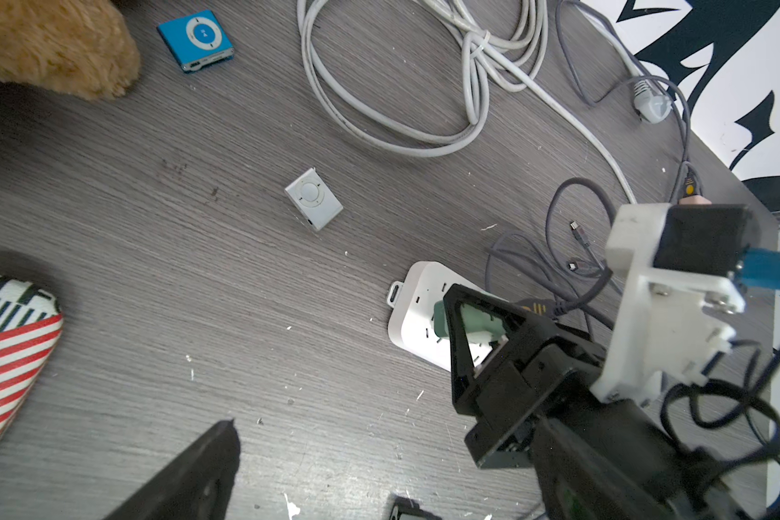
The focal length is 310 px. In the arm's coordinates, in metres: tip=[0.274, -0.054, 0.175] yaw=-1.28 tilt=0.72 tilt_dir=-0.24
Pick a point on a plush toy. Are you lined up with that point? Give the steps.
Plush toy: at (26, 42)
Going straight down, the gripper lands at: (298, 362)
Gap right in the picture ~ -0.150 m
Gap up in the picture ~ 0.165 m
Picture right, in the arm's axes = (cos(yaw), sin(yaw)) = (cos(-1.28), sin(-1.28)) = (0.287, -0.958)
Picture up, in the arm's axes = (-sin(yaw), cos(yaw)) = (0.958, 0.287)
Move = gap right * picture right + gap up * picture up = -0.150 * (0.287, -0.958) + 0.165 * (0.958, 0.287) = (0.115, 0.191) m
Target = tip + move = (0.274, -0.054) + (0.115, 0.191) = (0.389, 0.137) m
Distance to move = sqrt(0.115**2 + 0.191**2) = 0.223 m
Lined up (within 0.02 m)? 0.223 >= 0.02, so no
